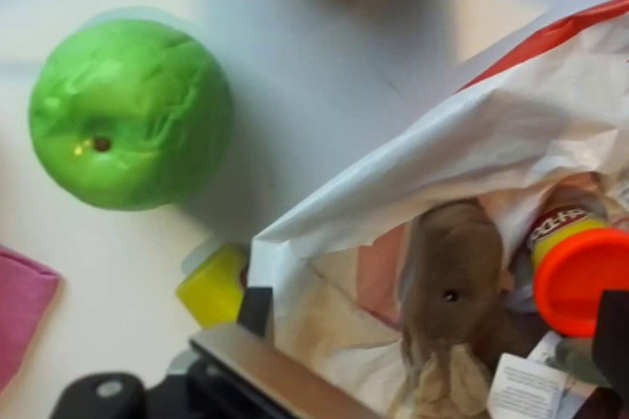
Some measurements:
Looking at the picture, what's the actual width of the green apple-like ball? About 7.9 centimeters.
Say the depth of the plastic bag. About 24.7 centimeters from the camera.
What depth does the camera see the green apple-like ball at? 22.1 centimeters or so.
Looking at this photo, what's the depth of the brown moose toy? The depth is 26.8 centimeters.
